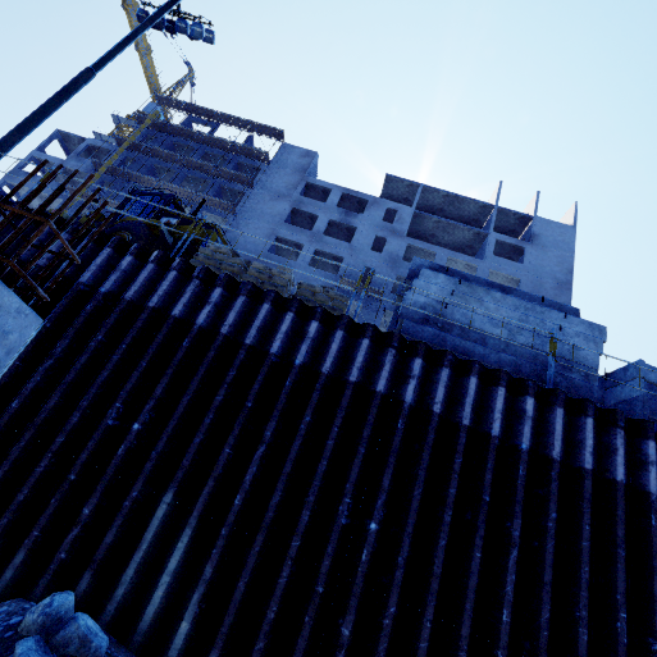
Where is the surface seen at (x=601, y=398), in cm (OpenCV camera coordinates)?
(526, 134, 821)

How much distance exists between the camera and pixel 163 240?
1092 centimetres

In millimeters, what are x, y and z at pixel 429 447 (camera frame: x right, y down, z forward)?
(1634, 1911, 6801)

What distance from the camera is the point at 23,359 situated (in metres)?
6.92

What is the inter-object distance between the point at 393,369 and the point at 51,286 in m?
5.56

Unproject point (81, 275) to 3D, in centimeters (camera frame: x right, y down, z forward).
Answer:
(-491, -106, 791)

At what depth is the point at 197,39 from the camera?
15701 mm

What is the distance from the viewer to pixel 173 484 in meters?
6.21

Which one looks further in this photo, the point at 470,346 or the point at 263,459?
the point at 470,346

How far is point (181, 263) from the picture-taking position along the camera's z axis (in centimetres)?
808

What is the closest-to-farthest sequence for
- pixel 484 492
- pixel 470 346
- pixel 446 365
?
pixel 484 492 → pixel 446 365 → pixel 470 346

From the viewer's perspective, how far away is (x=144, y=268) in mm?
8033

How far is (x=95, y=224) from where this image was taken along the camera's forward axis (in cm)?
1243

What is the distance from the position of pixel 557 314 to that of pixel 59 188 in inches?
366

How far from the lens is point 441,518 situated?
6356mm

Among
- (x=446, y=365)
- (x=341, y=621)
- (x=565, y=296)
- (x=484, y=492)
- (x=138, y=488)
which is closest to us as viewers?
(x=341, y=621)

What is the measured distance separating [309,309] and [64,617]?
220 inches

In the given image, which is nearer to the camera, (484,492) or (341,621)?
(341,621)

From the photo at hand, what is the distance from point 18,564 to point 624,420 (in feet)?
31.6

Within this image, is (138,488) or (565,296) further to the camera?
(565,296)

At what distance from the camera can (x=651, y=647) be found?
5.87 meters

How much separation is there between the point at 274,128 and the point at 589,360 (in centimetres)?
4336

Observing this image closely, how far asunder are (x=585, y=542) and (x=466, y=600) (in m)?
2.04
